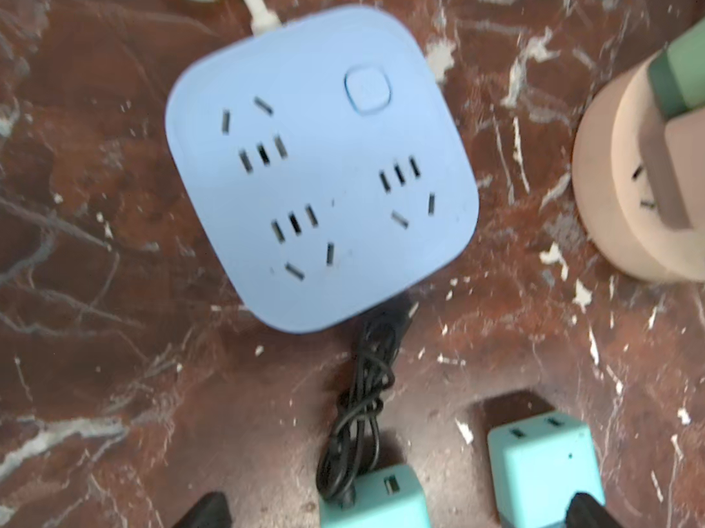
Which side of the blue power strip seen at (x=320, y=166), left or right from the camera's view, can a gripper come in from sideways with no risk of bumping the pink round socket seen at (x=675, y=236)?
=> Left.
If the image centre were the origin and the x-axis pointed right, would the pink round socket seen at (x=675, y=236)'s x value be positive or negative?
=> Positive.
